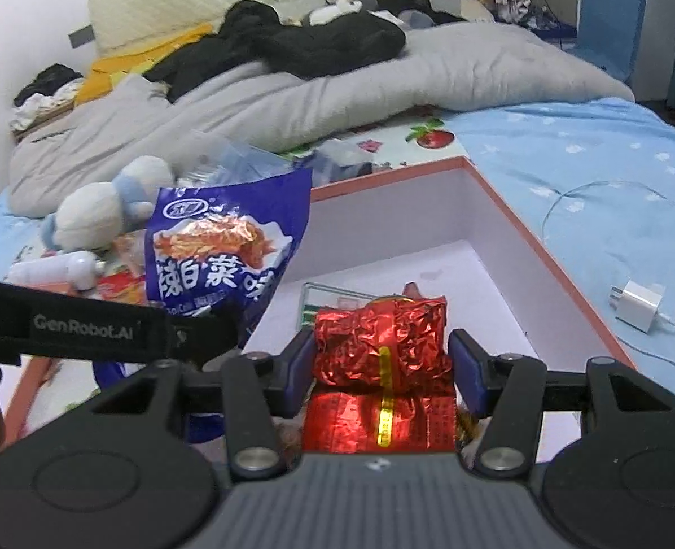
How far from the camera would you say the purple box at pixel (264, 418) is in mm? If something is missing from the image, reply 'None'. None
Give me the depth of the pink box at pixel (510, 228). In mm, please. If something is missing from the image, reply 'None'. About 354mm
